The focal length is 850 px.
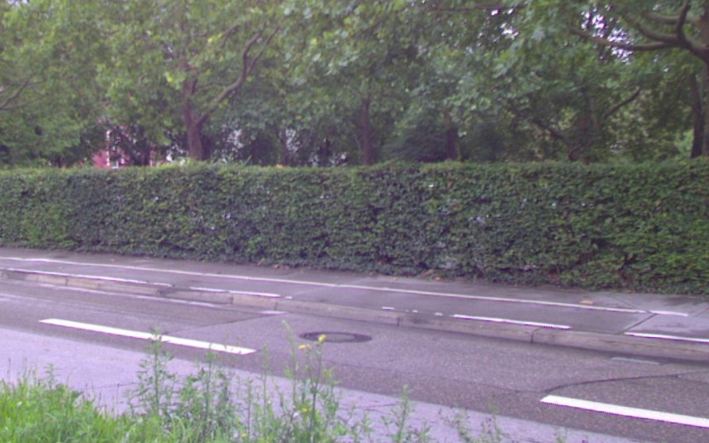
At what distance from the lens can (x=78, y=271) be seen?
15565 mm

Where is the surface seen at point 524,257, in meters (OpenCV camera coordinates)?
(2.48, 0.51, 13.53)

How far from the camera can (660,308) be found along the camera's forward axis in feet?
37.2

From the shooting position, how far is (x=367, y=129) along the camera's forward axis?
50.3m

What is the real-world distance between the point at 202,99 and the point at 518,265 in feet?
40.0

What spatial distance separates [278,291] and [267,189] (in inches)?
149

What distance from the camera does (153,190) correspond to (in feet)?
57.3

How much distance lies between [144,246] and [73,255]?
2.02 m

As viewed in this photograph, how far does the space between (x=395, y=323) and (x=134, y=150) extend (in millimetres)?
49247

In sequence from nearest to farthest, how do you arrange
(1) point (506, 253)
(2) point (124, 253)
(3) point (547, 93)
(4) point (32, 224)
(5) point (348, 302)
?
(5) point (348, 302)
(1) point (506, 253)
(2) point (124, 253)
(4) point (32, 224)
(3) point (547, 93)

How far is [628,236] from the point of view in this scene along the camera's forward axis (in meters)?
12.8

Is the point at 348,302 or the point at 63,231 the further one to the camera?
the point at 63,231

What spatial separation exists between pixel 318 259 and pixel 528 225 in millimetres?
3931

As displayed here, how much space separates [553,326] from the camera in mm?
10170

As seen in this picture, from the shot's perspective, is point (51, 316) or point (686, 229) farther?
point (686, 229)

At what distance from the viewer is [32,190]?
19487 mm

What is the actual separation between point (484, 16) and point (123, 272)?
8262mm

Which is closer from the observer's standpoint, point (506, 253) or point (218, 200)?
point (506, 253)

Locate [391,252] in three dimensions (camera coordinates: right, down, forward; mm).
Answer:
(570, 494, 14738)

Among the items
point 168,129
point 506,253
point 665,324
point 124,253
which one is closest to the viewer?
point 665,324

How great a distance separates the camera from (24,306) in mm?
11259

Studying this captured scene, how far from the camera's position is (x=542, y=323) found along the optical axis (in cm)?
1036

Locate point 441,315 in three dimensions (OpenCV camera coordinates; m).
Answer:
(1.02, 1.11, 10.89)
